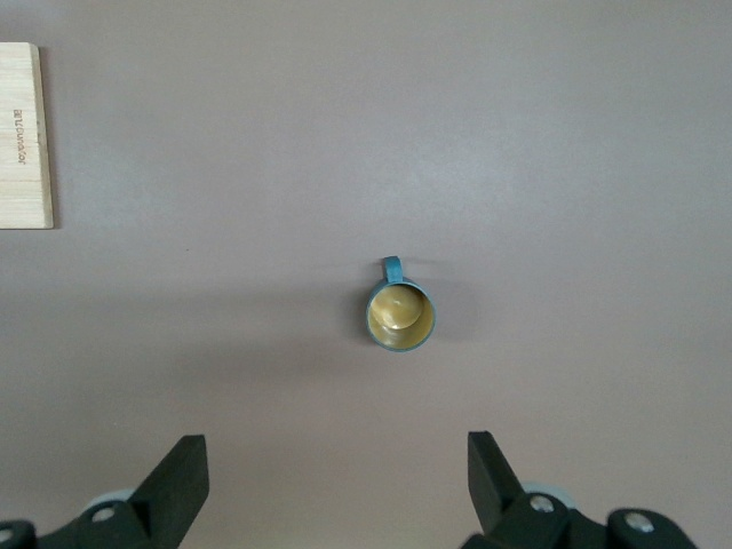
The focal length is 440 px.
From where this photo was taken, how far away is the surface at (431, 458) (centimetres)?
That's 63.1 cm.
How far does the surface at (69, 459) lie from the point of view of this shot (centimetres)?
64.3 cm.
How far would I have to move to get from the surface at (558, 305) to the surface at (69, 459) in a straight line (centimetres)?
roughly 73.5 cm
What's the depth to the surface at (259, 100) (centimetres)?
57.7 cm or so.
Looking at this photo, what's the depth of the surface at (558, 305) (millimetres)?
I'd say 601 mm.
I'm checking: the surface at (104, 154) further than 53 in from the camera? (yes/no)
no
